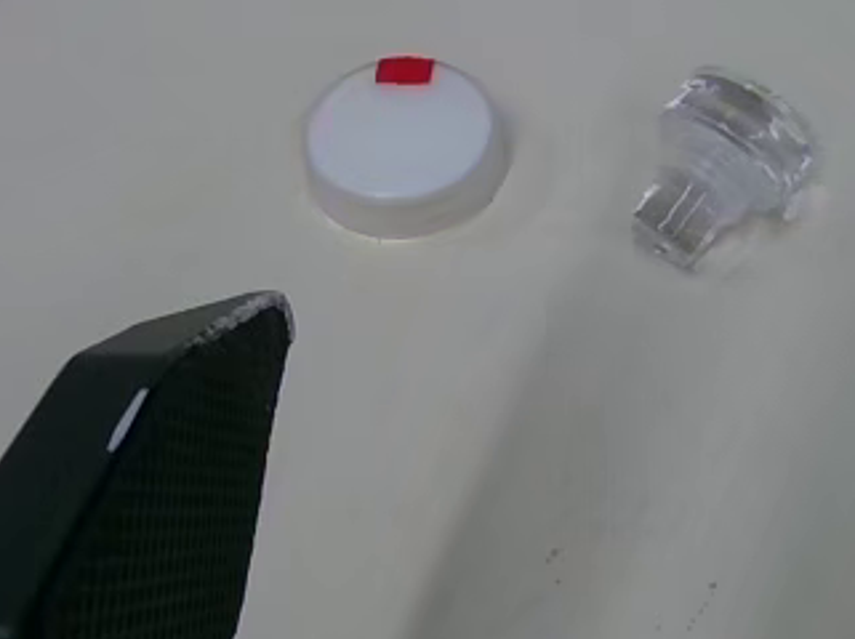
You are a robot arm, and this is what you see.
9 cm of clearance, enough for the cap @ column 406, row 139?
Yes
